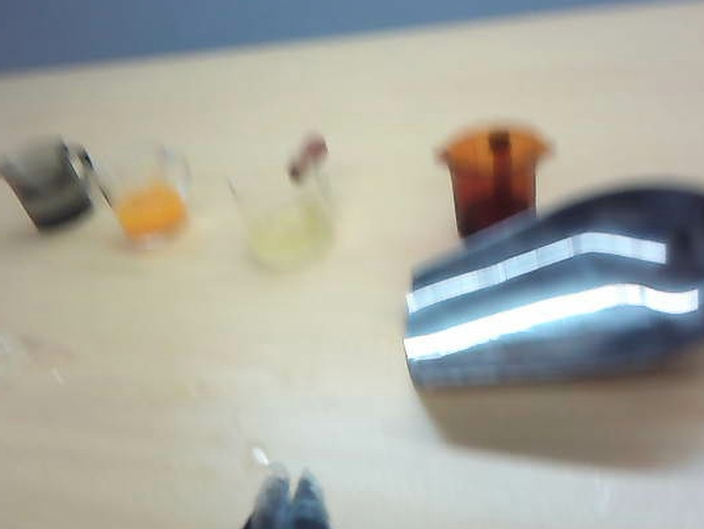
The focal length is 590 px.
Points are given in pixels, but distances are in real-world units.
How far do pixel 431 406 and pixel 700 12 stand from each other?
1.888 ft

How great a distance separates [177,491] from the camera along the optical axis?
274mm

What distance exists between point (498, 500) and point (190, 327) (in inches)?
8.32

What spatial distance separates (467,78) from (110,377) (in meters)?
0.45

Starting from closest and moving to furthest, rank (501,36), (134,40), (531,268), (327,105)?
1. (531,268)
2. (327,105)
3. (501,36)
4. (134,40)

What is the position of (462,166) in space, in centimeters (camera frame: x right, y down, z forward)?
(6.4, -5.7, 34.6)

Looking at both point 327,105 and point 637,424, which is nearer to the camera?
point 637,424

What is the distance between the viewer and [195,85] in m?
0.76

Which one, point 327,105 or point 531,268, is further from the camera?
point 327,105

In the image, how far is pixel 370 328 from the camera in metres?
0.34

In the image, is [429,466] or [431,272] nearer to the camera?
[429,466]

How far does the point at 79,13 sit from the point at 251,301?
2080 mm

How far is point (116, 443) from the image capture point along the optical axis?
30.4 centimetres

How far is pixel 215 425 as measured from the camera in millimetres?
301

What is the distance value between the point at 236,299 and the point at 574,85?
36.9 cm

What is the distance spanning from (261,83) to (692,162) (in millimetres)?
481

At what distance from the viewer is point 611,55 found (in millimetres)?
581

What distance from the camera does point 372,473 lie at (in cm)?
26.1

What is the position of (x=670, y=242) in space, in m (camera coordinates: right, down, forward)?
(0.159, -0.011, 0.300)

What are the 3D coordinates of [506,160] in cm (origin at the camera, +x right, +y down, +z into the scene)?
(8.9, -5.9, 34.2)

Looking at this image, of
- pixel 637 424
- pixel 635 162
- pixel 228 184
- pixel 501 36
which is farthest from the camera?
pixel 501 36

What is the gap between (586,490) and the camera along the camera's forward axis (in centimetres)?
23.8

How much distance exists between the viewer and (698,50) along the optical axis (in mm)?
551
